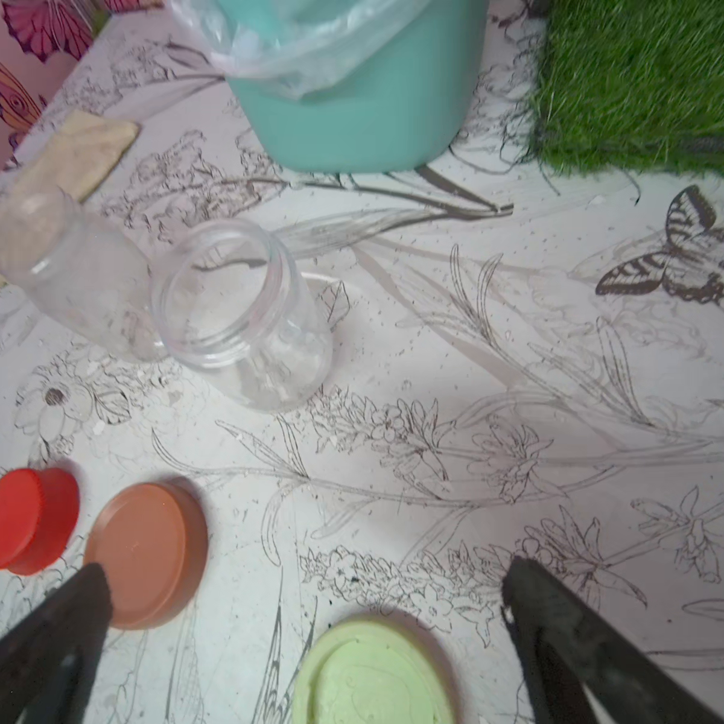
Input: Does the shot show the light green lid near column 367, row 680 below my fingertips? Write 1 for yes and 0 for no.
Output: 1
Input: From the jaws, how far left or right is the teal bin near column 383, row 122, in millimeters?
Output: right 51 millimeters
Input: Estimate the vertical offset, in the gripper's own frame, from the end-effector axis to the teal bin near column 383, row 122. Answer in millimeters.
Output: up 97 millimeters
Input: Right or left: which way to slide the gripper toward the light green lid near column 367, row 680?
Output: right
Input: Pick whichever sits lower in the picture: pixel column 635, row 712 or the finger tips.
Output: pixel column 635, row 712
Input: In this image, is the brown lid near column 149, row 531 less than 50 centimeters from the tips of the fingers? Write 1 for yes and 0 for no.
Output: 1
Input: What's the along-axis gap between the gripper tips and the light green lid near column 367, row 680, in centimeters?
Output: 5.5 centimeters
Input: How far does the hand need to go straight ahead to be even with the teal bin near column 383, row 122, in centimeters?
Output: 26.0 centimeters
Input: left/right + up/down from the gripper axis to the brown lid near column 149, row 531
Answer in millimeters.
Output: left 104 millimeters and down 126 millimeters
